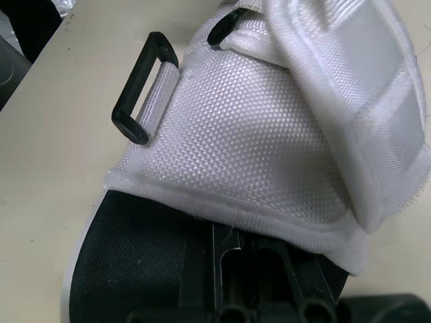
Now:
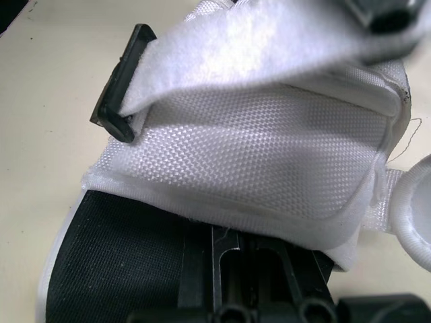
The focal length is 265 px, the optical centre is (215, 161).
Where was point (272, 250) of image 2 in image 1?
on the gripper
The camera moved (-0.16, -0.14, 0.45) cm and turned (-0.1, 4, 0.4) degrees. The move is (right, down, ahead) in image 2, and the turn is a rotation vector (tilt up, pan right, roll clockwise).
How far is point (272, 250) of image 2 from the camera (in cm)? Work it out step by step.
In image 1: it moves with the camera, so can't triangulate
Estimated depth ≈ 6.0 cm
